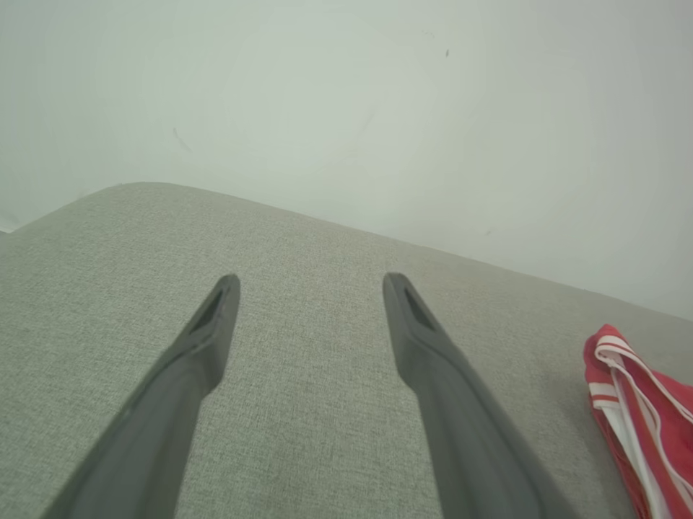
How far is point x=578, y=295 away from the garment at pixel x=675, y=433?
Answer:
approx 29.2 cm
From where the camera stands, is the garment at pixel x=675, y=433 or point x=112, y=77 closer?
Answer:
It's the garment at pixel x=675, y=433.
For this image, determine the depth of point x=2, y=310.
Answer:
Close to 20.8 cm.
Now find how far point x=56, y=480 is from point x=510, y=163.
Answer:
Estimated: 67.1 cm.
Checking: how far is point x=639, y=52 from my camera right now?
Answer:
Depth: 53.8 cm.
